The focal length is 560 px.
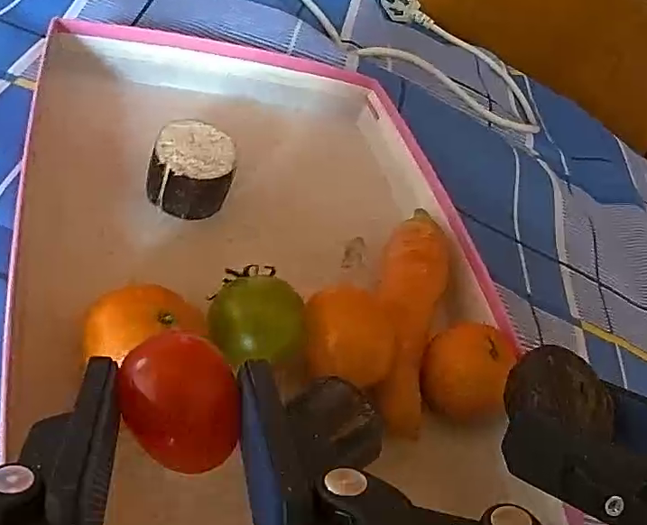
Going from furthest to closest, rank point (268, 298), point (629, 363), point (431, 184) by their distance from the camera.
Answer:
point (629, 363)
point (431, 184)
point (268, 298)

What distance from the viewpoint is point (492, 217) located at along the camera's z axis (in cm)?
33.6

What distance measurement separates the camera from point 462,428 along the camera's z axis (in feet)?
0.699

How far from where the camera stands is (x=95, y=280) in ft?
0.591

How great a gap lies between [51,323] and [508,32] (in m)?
0.512

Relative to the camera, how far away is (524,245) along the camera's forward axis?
1.103 feet

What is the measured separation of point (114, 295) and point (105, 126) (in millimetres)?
113

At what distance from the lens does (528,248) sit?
1.099ft

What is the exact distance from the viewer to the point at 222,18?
0.323 meters

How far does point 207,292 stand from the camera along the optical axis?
0.657ft

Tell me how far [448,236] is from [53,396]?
18.1cm

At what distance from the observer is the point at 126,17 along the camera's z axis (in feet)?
0.957

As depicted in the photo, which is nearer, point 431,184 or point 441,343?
point 441,343

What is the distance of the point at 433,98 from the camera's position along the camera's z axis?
1.191 ft

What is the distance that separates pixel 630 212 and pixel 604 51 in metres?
0.202

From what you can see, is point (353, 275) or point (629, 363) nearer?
point (353, 275)

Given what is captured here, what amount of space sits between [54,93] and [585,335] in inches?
12.45

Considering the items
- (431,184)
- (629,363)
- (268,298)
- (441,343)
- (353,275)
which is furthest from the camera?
(629,363)

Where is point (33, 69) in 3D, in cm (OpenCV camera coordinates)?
(-14.2, -9.8, 23.8)

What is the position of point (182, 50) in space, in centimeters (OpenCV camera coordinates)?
(-6.8, -10.7, 25.9)

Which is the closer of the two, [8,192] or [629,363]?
[8,192]

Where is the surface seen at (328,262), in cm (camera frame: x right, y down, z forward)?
(0.2, 0.0, 23.9)

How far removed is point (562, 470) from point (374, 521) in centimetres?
7.7
